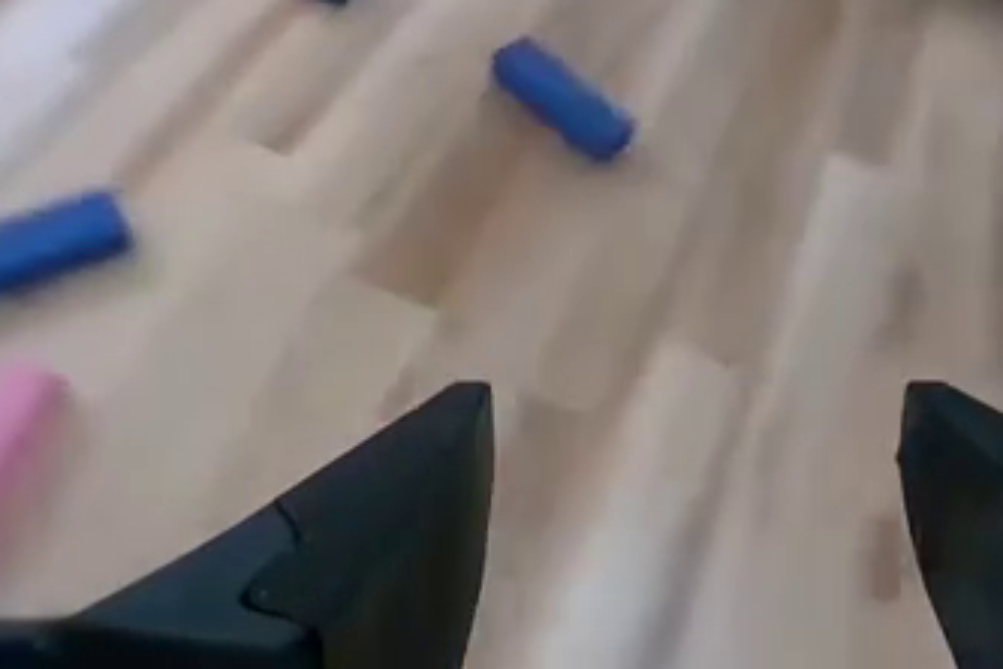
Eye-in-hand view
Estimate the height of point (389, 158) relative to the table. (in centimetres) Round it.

0 centimetres.

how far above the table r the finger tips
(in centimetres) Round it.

24 centimetres.

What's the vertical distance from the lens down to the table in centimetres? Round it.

33 centimetres.

